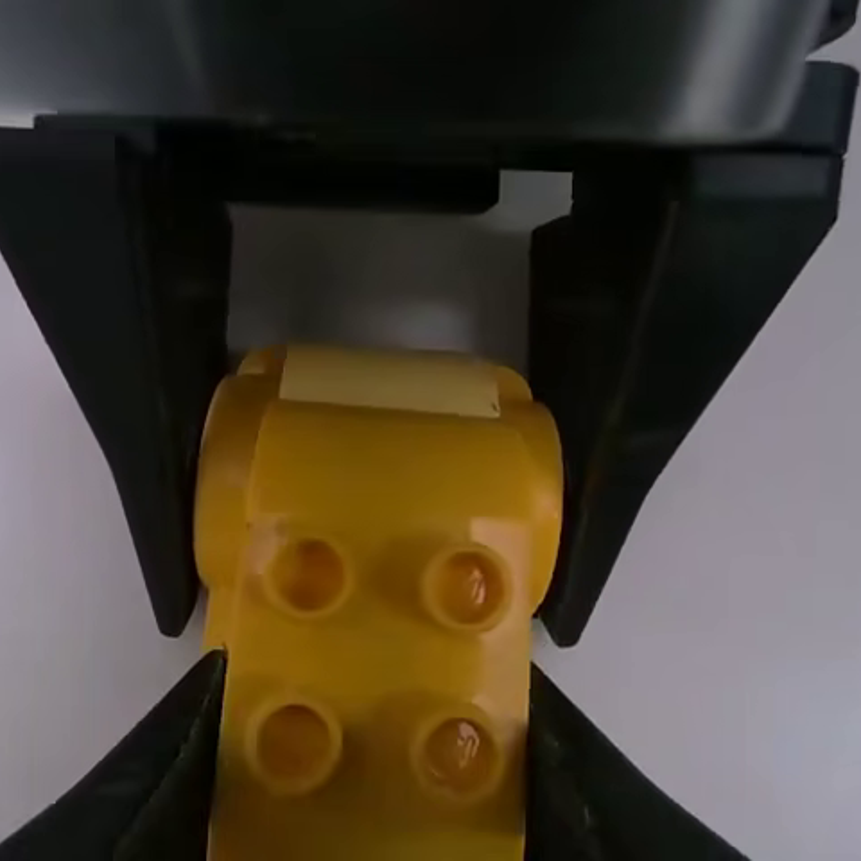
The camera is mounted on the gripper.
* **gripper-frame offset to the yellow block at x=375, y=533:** 0 inches to the right, then 1 inch up, then 0 inches back
